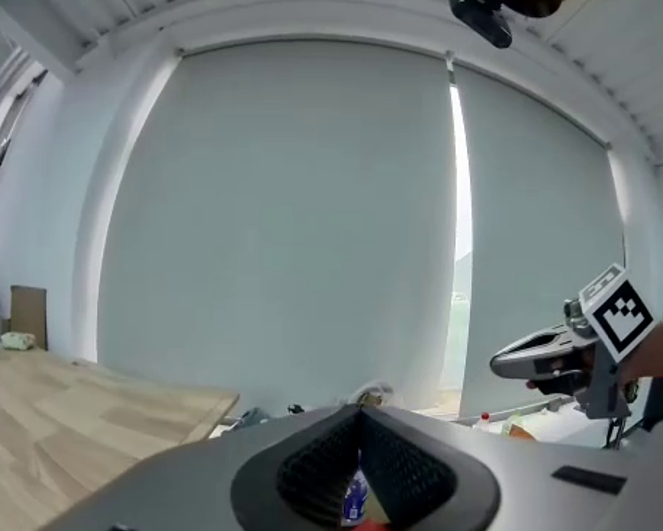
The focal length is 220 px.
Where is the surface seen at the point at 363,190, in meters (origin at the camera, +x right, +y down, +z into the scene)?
(0.131, -0.322, 0.919)

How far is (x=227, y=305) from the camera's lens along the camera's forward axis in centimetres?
86.3

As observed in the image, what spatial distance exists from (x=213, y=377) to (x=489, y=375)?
127.0cm

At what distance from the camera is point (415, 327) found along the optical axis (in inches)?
33.58

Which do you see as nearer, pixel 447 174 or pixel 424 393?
pixel 424 393

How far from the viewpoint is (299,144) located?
94.6cm

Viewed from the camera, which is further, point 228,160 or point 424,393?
point 228,160

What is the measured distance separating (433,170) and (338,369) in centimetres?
98.6

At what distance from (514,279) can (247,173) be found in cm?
133.8

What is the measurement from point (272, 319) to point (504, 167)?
137.5 cm

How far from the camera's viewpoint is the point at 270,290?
0.872 m

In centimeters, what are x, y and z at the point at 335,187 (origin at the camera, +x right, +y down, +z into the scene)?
(1.5, -33.0, 92.1)

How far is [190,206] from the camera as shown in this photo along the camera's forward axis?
35.89 inches

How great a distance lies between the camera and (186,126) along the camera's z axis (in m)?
0.968

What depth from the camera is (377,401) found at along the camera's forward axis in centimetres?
80.1

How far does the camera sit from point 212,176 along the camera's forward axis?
0.929m

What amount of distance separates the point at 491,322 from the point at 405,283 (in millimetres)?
469

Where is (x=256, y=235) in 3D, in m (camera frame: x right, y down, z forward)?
(-0.310, -0.125, 0.897)

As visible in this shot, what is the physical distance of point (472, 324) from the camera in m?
0.837

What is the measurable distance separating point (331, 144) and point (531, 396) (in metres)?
1.672
